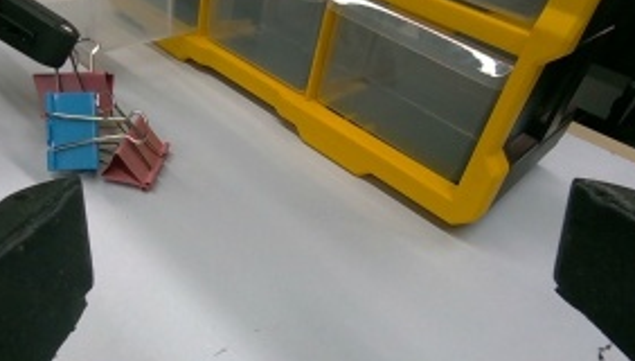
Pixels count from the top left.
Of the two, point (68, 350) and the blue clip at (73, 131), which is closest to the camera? point (68, 350)
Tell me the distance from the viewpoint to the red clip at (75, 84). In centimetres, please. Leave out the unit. 26.6
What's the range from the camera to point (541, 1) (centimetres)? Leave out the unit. 22.9
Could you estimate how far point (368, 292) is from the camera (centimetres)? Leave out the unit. 24.3
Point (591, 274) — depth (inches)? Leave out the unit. 3.4
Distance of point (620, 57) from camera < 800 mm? no
